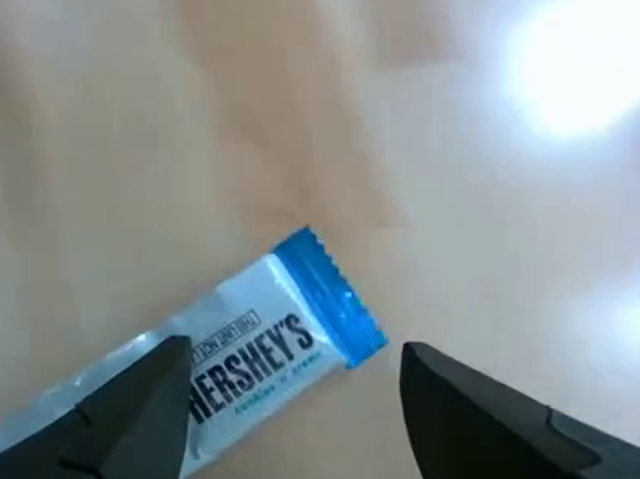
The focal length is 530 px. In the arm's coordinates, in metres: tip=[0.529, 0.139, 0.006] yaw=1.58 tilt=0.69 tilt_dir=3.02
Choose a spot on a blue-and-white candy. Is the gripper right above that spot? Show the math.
Blue-and-white candy: at (228, 374)
Going straight down, the gripper lands at: (309, 372)
Offset right in the image ≈ -0.017 m
Offset up in the image ≈ -0.001 m
Image right, in the arm's axes = (cos(yaw), sin(yaw)) = (cos(1.58), sin(1.58)) = (-0.009, 1.000)
Image up, in the arm's axes = (-sin(yaw), cos(yaw)) = (-1.000, -0.009)
Move = offset right × image right + offset up × image up = -0.017 × (-0.009, 1.000) + (-0.001) × (-1.000, -0.009) = (0.001, -0.017) m
Goal = tip + move = (0.529, 0.139) + (0.001, -0.017) = (0.530, 0.122) m
Length of the move = √(0.001² + (-0.017)²) = 0.017 m
Lined up (within 0.02 m)? 0.017 < 0.02, so yes
